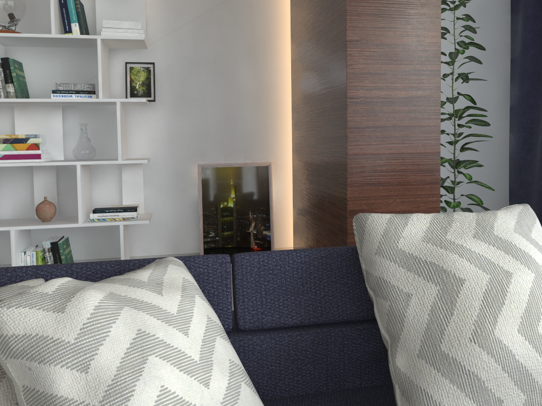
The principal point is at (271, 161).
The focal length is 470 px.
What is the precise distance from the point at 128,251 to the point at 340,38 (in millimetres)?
1885

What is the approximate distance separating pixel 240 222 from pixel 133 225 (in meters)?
0.70

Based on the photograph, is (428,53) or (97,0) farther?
(97,0)

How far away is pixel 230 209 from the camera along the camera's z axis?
3.13 meters

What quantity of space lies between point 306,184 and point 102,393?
85.0 inches

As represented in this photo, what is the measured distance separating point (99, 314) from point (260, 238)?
2.47 meters

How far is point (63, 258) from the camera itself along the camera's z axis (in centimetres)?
277

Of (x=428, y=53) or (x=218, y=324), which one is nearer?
(x=218, y=324)

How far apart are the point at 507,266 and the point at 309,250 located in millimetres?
409

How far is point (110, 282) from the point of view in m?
0.81

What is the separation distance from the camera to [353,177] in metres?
2.09

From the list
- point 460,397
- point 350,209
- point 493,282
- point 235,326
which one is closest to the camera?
point 460,397

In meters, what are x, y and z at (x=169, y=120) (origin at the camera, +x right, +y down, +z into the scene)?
(-0.67, -0.27, 3.06)

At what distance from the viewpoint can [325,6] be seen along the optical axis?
2330 millimetres

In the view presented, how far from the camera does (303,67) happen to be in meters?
2.78

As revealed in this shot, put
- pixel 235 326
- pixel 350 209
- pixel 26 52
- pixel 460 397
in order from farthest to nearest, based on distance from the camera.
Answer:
pixel 26 52
pixel 350 209
pixel 235 326
pixel 460 397

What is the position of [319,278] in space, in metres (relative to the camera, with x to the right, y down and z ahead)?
(0.11, 0.27, 1.06)

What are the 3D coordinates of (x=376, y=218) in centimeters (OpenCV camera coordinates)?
(23, 13, 103)

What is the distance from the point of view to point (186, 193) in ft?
10.2

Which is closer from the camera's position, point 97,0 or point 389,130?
point 389,130

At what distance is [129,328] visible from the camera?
72 cm

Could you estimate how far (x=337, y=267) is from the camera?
1076 millimetres

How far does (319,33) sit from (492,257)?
173cm
